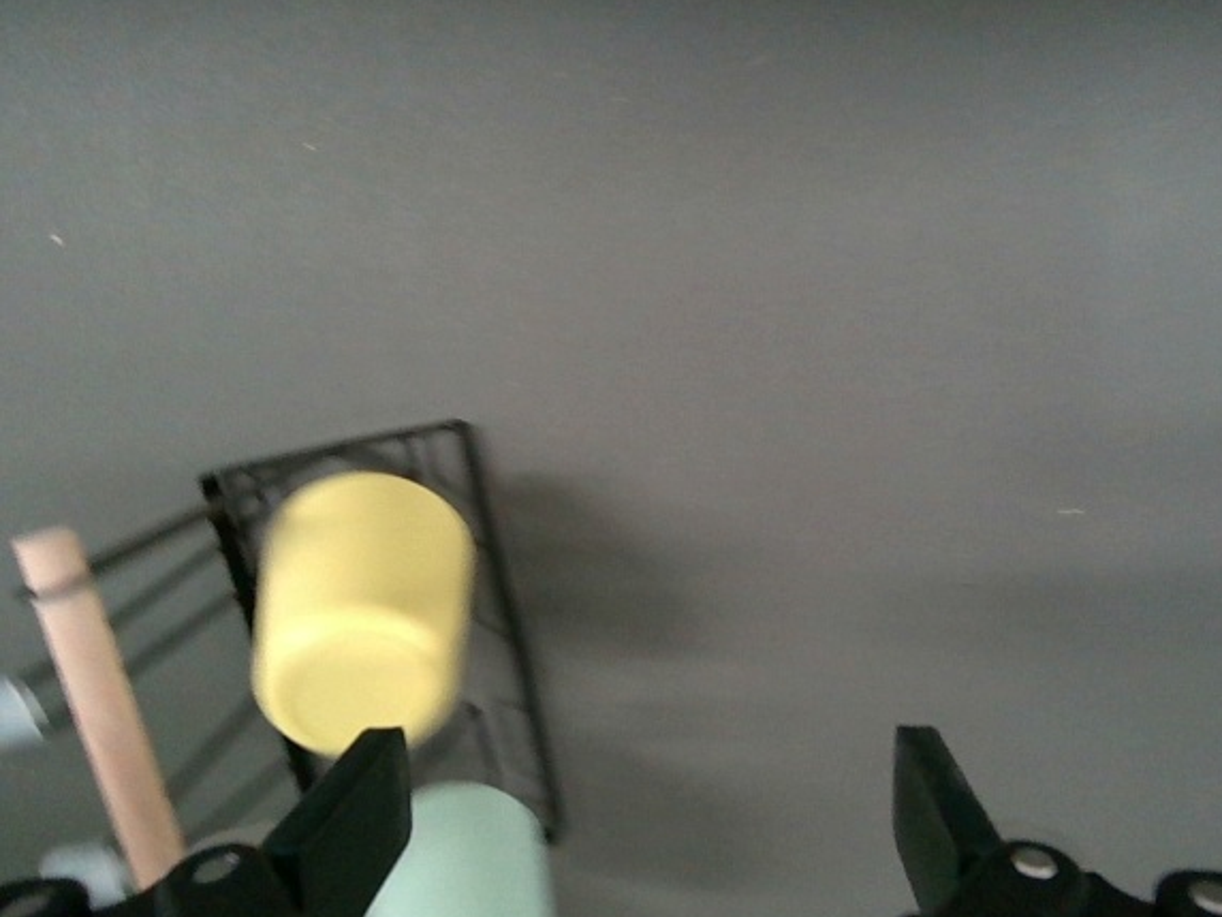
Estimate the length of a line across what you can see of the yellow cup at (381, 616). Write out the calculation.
Physical span ≈ 6.7 cm
Edge pixels: (256, 604), (467, 625)
Span in the image = √((467 − 256)² + (625 − 604)²) = 212 px
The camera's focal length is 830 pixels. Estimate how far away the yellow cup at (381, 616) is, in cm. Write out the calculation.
Depth = focal length × physical span ÷ span in the image = 830 × 6.7 ÷ 212 = 26.2 cm
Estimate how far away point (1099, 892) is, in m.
0.105
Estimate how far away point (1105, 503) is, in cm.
39.1
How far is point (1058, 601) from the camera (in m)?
0.403
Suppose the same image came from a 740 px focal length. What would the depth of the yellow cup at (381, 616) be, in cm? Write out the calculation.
Depth = focal length × physical span ÷ span in the image = 740 × 6.7 ÷ 212 = 23.4 cm
